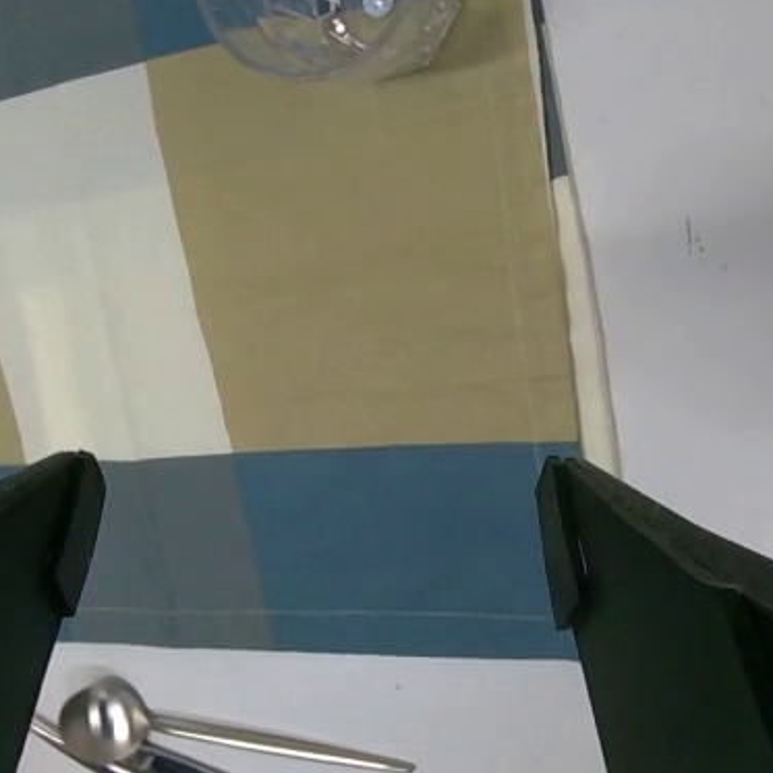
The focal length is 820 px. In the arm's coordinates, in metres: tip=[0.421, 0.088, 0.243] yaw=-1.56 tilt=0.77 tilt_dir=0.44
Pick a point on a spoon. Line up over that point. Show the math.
Spoon: at (106, 722)
Where the gripper would land: (529, 324)
Offset right in the picture ≈ -0.232 m
Offset up in the picture ≈ -0.245 m
Picture right, in the arm's axes = (cos(yaw), sin(yaw)) = (cos(-1.56), sin(-1.56)) = (0.011, -1.000)
Picture up, in the arm's axes = (-sin(yaw), cos(yaw)) = (1.000, 0.011)
Move = offset right × picture right + offset up × picture up = -0.232 × (0.011, -1.000) + (-0.245) × (1.000, 0.011) = (-0.248, 0.229) m
Goal = tip + move = (0.421, 0.088) + (-0.248, 0.229) = (0.173, 0.317) m
Distance to move = √((-0.248)² + 0.229²) = 0.338 m
Lined up to begin with (within 0.02 m)? 0.338 ≥ 0.02, so no
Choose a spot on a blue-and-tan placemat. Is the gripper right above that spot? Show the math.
Blue-and-tan placemat: at (65, 231)
Where the gripper would land: (529, 324)
Offset right in the picture ≈ -0.240 m
Offset up in the picture ≈ 0.038 m
Picture right, in the arm's axes = (cos(yaw), sin(yaw)) = (cos(-1.56), sin(-1.56)) = (0.011, -1.000)
Picture up, in the arm's axes = (-sin(yaw), cos(yaw)) = (1.000, 0.011)
Move = offset right × picture right + offset up × picture up = -0.240 × (0.011, -1.000) + 0.038 × (1.000, 0.011) = (0.035, 0.240) m
Goal = tip + move = (0.421, 0.088) + (0.035, 0.240) = (0.456, 0.328) m
Distance to move = √(0.035² + 0.240²) = 0.243 m
Lined up (within 0.02 m)? 0.243 ≥ 0.02, so no
